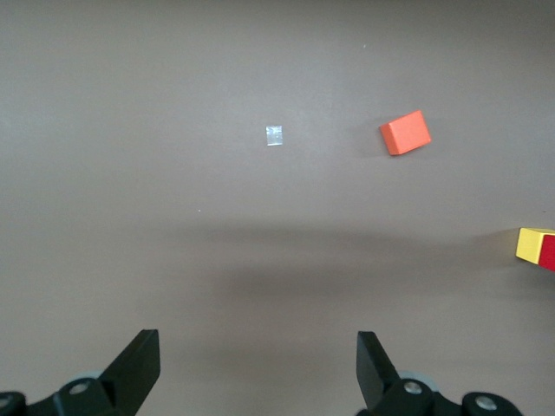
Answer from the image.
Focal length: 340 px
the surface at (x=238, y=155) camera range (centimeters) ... 53.7
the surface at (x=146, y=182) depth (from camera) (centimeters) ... 54.6
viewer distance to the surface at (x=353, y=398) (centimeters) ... 59.0
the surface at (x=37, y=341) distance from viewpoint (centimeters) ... 59.0
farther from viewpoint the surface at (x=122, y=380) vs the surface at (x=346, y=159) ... surface at (x=346, y=159)
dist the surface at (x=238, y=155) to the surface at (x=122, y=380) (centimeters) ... 44.7
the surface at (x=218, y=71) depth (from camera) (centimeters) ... 51.9
